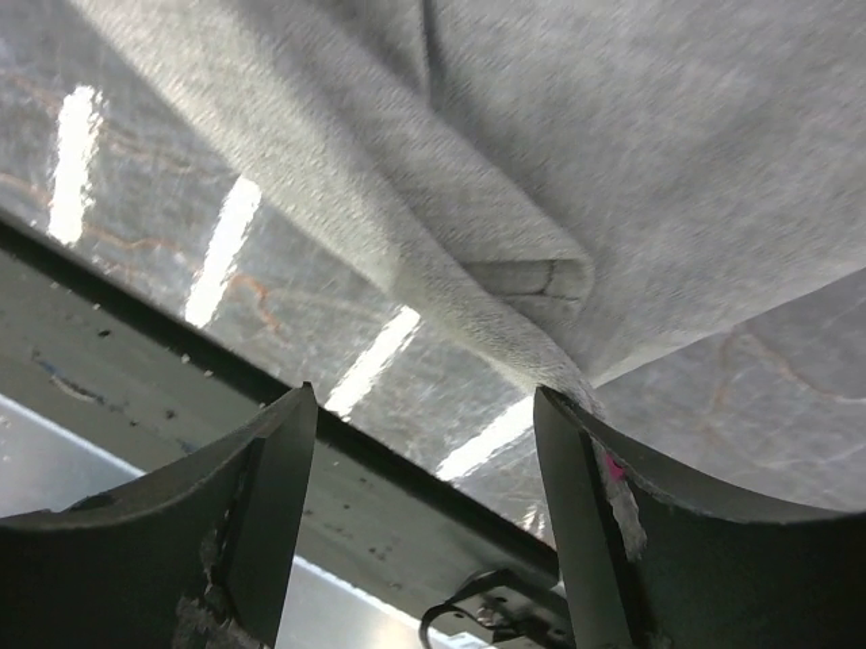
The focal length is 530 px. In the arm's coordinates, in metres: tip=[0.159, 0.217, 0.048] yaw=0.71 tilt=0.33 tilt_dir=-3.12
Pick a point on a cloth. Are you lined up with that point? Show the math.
Cloth: at (587, 183)
Spot straight below the gripper: (453, 318)
Gap right in the picture ≈ 0.034 m
Gap up in the picture ≈ 0.056 m
Picture right, in the arm's axes = (cos(yaw), sin(yaw)) = (cos(0.71), sin(0.71)) = (0.758, 0.652)
Picture up, in the arm's axes = (-sin(yaw), cos(yaw)) = (-0.652, 0.758)
Move = gap right × picture right + gap up × picture up = 0.034 × (0.758, 0.652) + 0.056 × (-0.652, 0.758) = (-0.011, 0.065) m
New position = tip + move = (0.159, 0.217) + (-0.011, 0.065) = (0.148, 0.282) m
Length of the move = √((-0.011)² + 0.065²) = 0.066 m
Lined up (within 0.02 m)? 0.066 ≥ 0.02, so no
